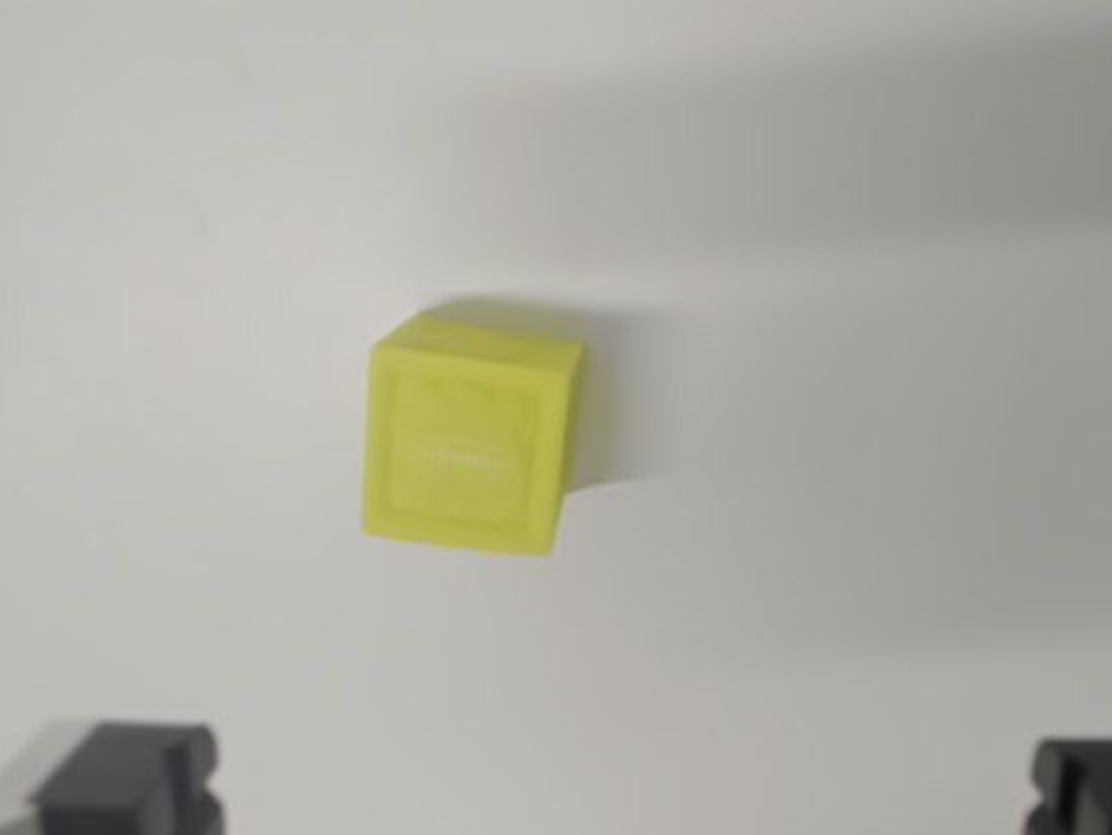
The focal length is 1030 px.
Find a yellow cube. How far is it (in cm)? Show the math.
Location: (469, 402)
Opposite edges: (369, 422), (571, 447)
Size in the image = sqrt((571 - 369)^2 + (447 - 422)^2) = 204 px
True size ≈ 5.6 cm
Distance from the camera = focal length * true size / size in the image = 1030 * 5.6 / 204 = 28.3 cm
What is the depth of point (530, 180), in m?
0.313
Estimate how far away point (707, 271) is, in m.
0.320
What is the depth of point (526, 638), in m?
0.361
